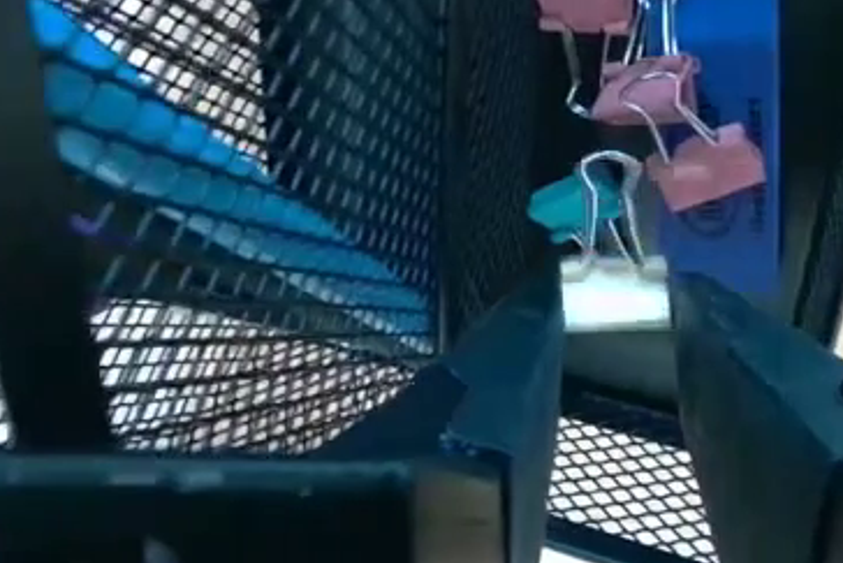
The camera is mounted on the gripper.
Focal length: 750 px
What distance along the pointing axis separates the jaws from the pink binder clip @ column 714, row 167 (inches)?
0.7 in
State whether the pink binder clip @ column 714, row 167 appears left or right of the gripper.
right
